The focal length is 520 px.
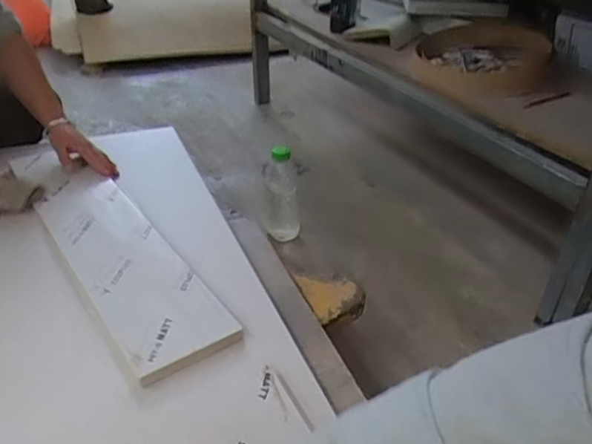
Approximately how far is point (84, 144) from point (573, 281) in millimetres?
920

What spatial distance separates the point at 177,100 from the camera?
177.2 centimetres

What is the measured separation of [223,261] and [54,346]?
0.266m

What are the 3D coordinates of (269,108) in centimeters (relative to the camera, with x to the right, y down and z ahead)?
(-8.6, -37.0, 170.7)

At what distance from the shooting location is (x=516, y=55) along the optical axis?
1.254 m

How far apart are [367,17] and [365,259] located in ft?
2.541

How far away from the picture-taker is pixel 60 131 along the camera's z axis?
3.289 ft

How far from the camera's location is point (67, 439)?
568 millimetres

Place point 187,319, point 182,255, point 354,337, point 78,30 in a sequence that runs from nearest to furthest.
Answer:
point 187,319 < point 182,255 < point 354,337 < point 78,30

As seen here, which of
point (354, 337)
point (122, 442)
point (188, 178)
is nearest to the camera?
point (122, 442)

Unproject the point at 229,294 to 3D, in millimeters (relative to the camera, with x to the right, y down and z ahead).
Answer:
(-98, 107, 770)

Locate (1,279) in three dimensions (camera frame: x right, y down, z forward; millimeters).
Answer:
(-442, 86, 784)

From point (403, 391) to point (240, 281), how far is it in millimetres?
449

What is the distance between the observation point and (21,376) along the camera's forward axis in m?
0.645

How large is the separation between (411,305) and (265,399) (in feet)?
1.454

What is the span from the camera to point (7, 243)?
84.5cm

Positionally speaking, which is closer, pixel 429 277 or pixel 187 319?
pixel 187 319

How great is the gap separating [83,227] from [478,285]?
0.755 meters

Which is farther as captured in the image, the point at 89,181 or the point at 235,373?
the point at 89,181

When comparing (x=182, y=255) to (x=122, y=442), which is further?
(x=182, y=255)

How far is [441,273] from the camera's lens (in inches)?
41.93

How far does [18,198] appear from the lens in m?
0.912

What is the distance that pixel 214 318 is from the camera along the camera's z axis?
0.734 meters
